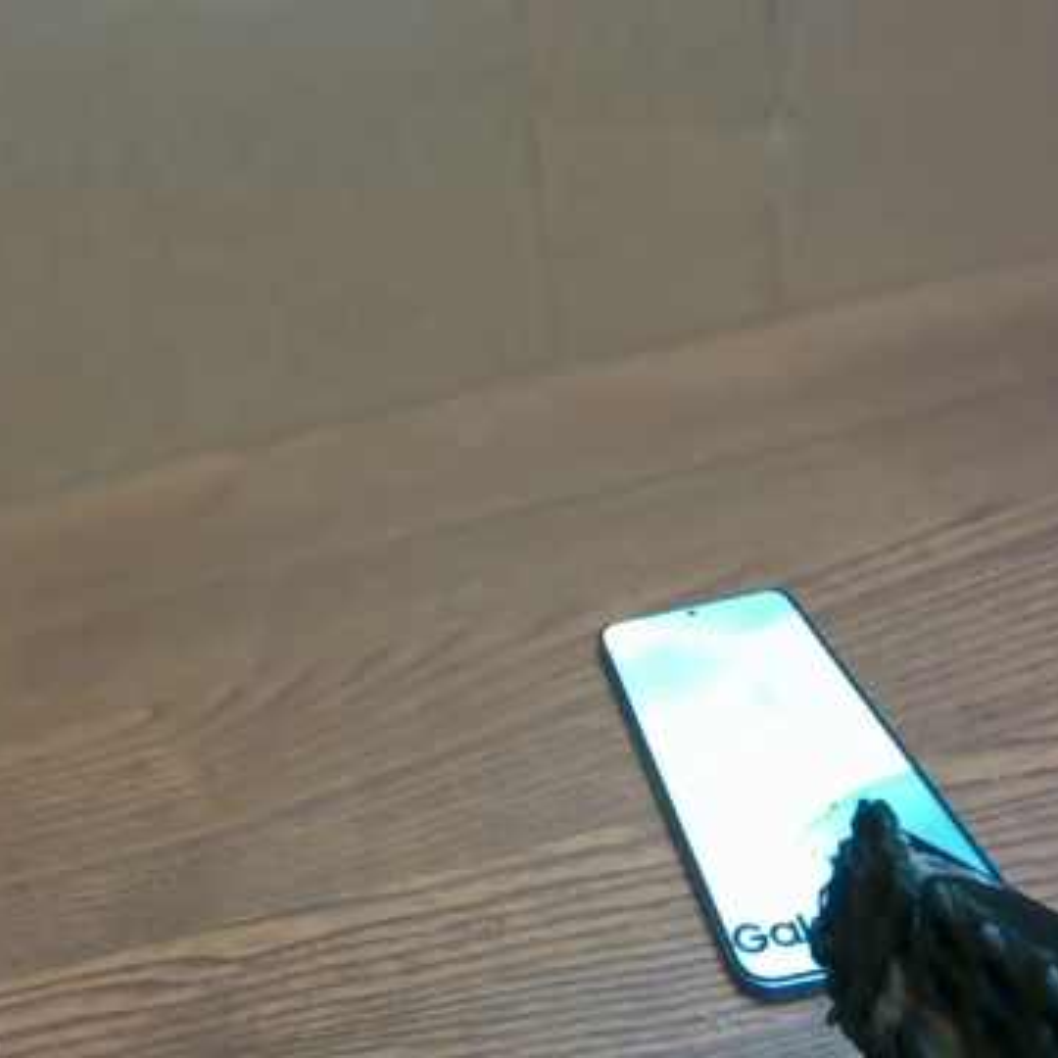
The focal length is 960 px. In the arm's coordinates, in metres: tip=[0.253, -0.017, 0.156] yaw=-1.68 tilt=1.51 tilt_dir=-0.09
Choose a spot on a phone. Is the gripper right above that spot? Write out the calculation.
Phone: pixel (771, 747)
Spot straight below the gripper: below the picture
Error right in the picture ≈ 0.094 m
Error up in the picture ≈ 0.167 m
Picture right, in the arm's axes = (cos(yaw), sin(yaw)) = (cos(-1.68), sin(-1.68)) = (-0.109, -0.994)
Picture up, in the arm's axes = (-sin(yaw), cos(yaw)) = (0.994, -0.109)
Move = error right × picture right + error up × picture up = 0.094 × (-0.109, -0.994) + 0.167 × (0.994, -0.109) = (0.156, -0.112) m
Goal = tip + move = (0.253, -0.017) + (0.156, -0.112) = (0.409, -0.129) m
Length of the move = √(0.156² + (-0.112)²) = 0.192 m
Lined up (within 0.02 m)? 0.192 ≥ 0.02, so no
